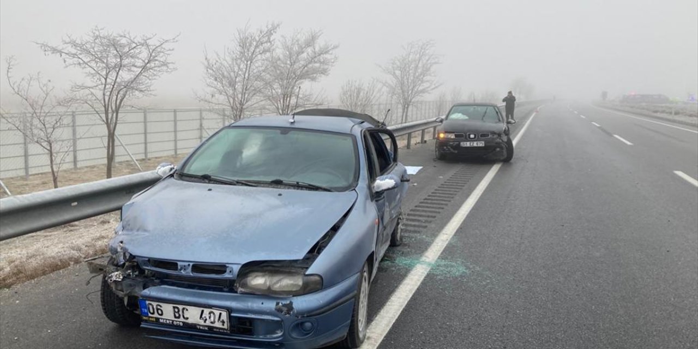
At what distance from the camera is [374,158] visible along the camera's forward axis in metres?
4.38

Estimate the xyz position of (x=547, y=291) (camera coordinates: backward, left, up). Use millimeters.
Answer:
(-4297, -1720, -1012)

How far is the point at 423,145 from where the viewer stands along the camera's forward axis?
16.7m

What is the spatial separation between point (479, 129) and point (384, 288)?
8.78 meters

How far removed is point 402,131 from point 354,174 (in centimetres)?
946

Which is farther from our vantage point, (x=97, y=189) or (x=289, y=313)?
(x=97, y=189)

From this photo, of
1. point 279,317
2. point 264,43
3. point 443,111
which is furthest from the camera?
point 443,111

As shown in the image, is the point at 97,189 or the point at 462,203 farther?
the point at 462,203

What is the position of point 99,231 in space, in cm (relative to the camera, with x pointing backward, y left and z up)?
(-564, 283, -65)

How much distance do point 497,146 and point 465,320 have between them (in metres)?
9.03

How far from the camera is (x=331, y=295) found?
276 centimetres

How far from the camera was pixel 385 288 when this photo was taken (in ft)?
13.9

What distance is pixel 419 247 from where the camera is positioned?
17.8 ft

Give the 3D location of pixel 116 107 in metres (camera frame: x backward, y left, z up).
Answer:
(-11.73, 5.48, 1.58)

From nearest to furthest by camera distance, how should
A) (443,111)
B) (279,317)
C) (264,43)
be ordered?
1. (279,317)
2. (264,43)
3. (443,111)

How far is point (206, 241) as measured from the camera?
9.10ft

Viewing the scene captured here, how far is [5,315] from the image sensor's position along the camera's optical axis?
3547mm

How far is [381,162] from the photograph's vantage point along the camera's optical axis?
4.80m

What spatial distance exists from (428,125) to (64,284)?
43.5 ft

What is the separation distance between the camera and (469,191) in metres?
8.77

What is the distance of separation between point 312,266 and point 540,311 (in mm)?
2136

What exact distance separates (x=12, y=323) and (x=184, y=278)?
1.67 m

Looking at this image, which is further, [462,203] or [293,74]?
[293,74]
